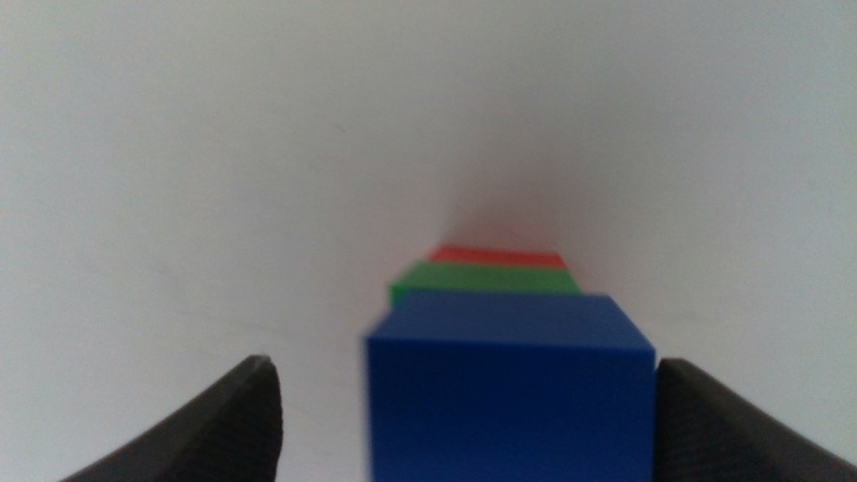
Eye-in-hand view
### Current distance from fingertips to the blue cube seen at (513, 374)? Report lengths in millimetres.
The gap is 12 mm.

